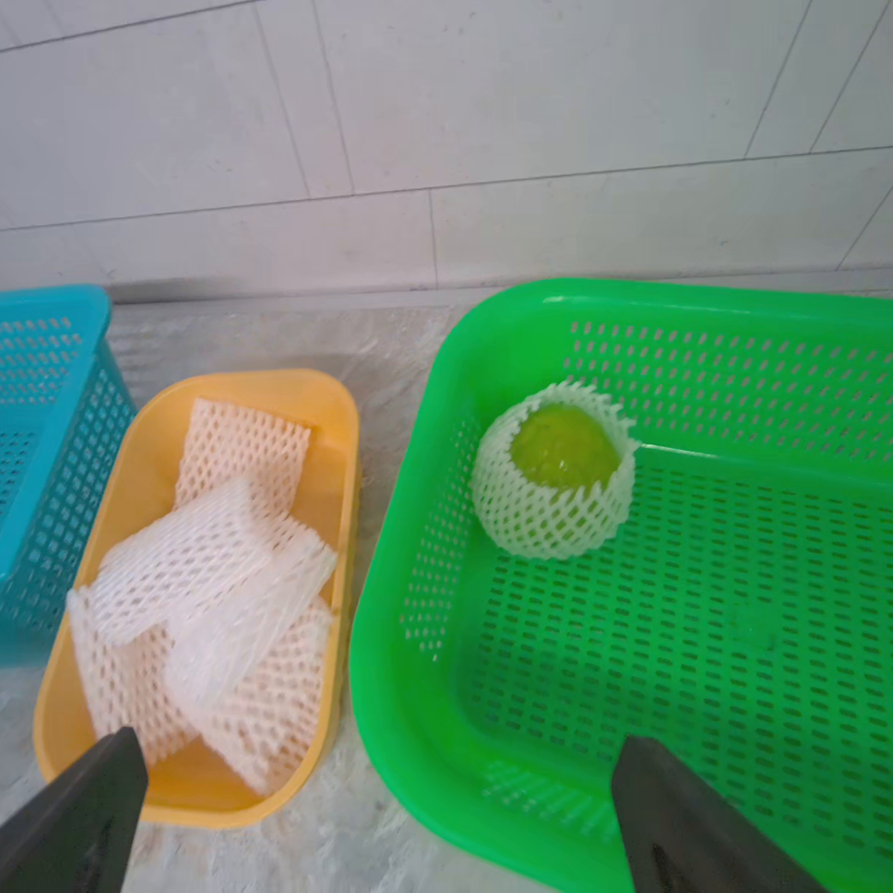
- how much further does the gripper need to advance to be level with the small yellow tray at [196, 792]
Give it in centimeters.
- Something like 10.7 centimetres.
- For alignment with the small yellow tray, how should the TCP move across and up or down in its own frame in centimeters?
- The offset is 9.8 centimetres to the left and 17.5 centimetres down.
